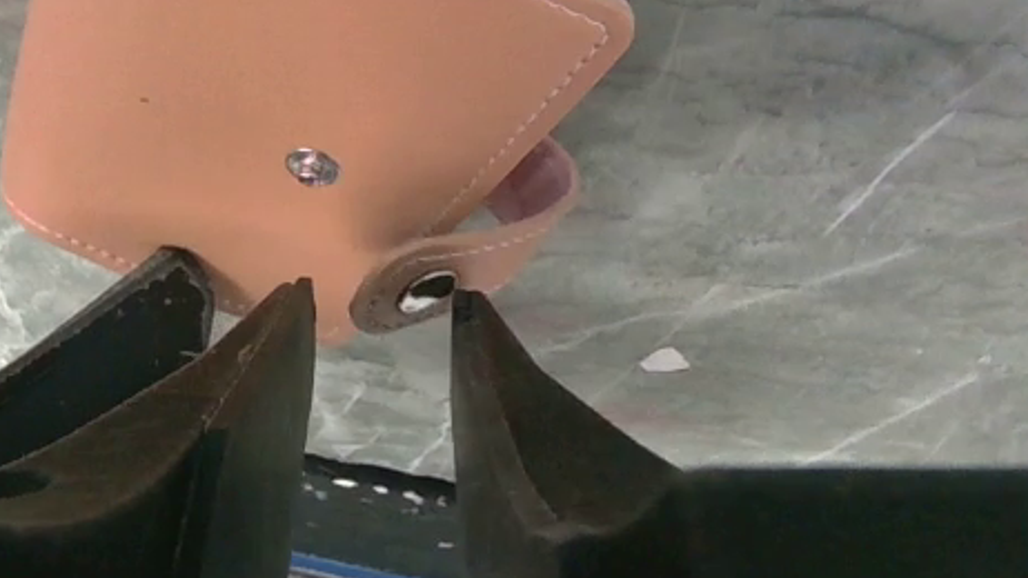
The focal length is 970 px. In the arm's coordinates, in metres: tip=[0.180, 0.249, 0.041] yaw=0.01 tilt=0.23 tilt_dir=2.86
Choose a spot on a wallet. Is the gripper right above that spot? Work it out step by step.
Wallet: at (330, 18)
Going straight down, the gripper lands at: (388, 271)
Gap right in the picture ≈ -0.008 m
Gap up in the picture ≈ 0.045 m
Picture right, in the arm's axes = (cos(yaw), sin(yaw)) = (cos(0.01), sin(0.01)) = (1.000, 0.010)
Picture up, in the arm's axes = (-sin(yaw), cos(yaw)) = (-0.010, 1.000)
Move = gap right × picture right + gap up × picture up = -0.008 × (1.000, 0.010) + 0.045 × (-0.010, 1.000) = (-0.008, 0.045) m
Target = tip + move = (0.180, 0.249) + (-0.008, 0.045) = (0.172, 0.294) m
Length of the move = √((-0.008)² + 0.045²) = 0.046 m
Lined up (within 0.02 m)? 0.046 ≥ 0.02, so no
